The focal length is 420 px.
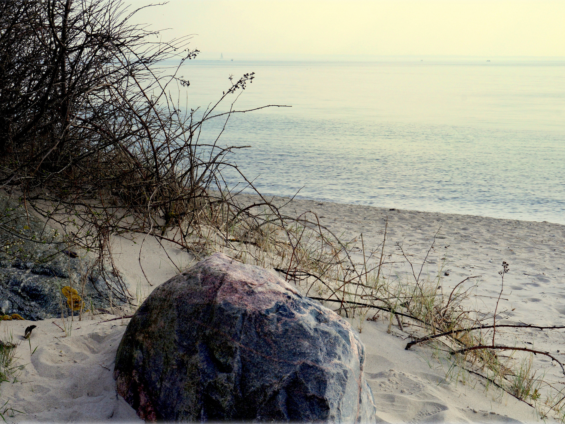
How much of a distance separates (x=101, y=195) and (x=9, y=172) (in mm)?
781

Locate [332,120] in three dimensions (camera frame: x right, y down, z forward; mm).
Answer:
(2714, -5005, 23094)

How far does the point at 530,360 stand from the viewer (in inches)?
123

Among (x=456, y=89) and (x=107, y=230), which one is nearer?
(x=107, y=230)

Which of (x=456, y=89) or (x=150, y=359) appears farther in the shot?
(x=456, y=89)

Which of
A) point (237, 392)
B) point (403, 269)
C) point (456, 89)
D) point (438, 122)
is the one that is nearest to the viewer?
point (237, 392)

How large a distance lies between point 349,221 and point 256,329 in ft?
22.8

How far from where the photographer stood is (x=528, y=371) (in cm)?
298

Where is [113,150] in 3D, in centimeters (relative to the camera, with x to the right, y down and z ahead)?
(-187, -67, 465)

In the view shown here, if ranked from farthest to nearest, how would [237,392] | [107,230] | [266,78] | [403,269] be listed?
[266,78] → [403,269] → [107,230] → [237,392]

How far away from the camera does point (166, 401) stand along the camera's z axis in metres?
2.04

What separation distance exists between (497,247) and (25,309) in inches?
282

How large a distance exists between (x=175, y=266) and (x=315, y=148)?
13348 millimetres

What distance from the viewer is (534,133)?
19969mm

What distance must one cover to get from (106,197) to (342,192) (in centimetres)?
812

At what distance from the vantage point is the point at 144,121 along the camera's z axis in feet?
14.4

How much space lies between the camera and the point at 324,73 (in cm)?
7263

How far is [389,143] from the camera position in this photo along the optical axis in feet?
59.1

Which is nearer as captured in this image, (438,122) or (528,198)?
(528,198)

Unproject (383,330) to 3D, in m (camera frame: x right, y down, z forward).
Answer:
(0.83, 0.98, 3.52)

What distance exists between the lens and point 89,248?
355 cm

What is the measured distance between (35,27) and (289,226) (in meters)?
4.77

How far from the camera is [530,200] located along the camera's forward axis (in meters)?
11.3
